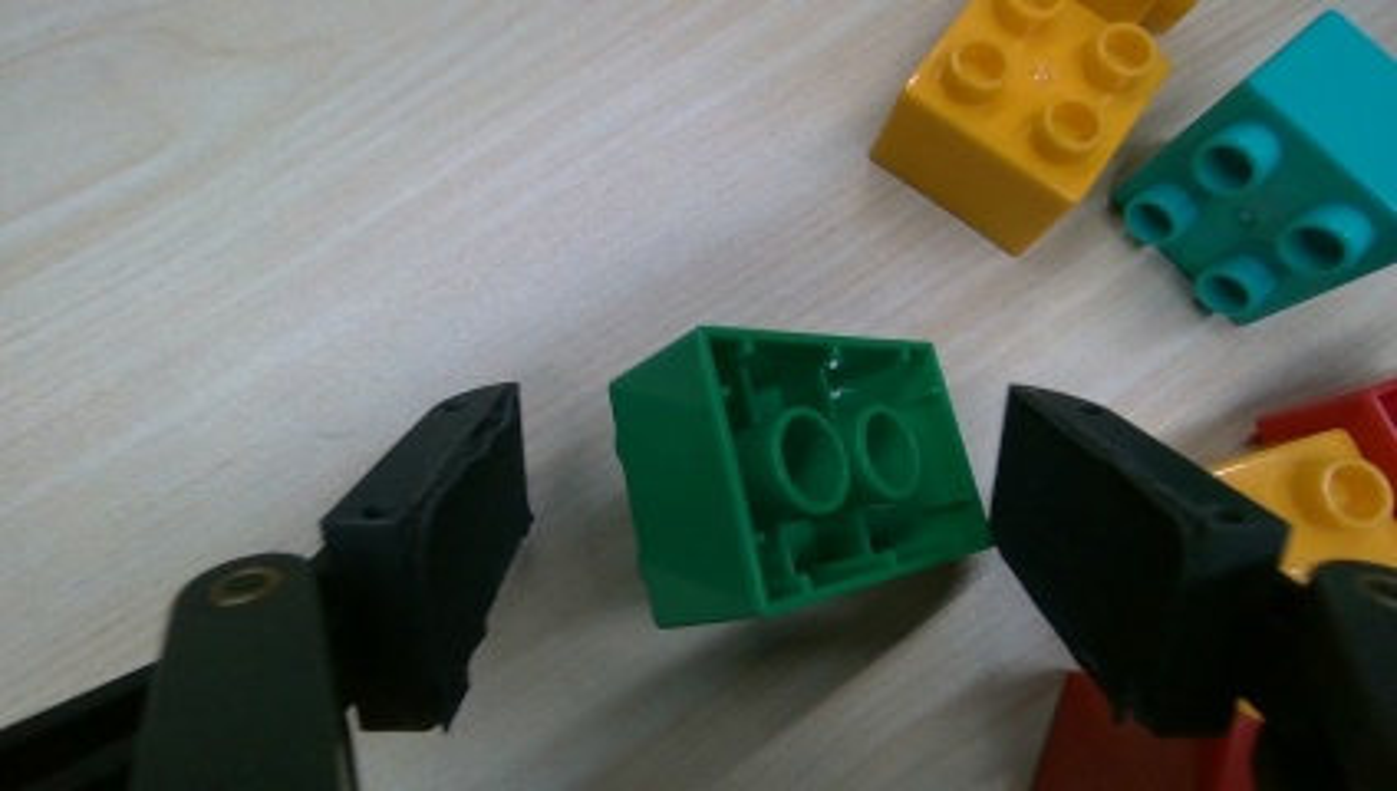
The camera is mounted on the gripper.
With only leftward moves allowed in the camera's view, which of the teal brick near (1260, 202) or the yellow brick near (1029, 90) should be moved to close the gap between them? the teal brick
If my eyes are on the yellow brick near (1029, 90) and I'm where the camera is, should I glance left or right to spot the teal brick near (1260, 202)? right
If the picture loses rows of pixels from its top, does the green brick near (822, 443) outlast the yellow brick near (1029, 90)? yes
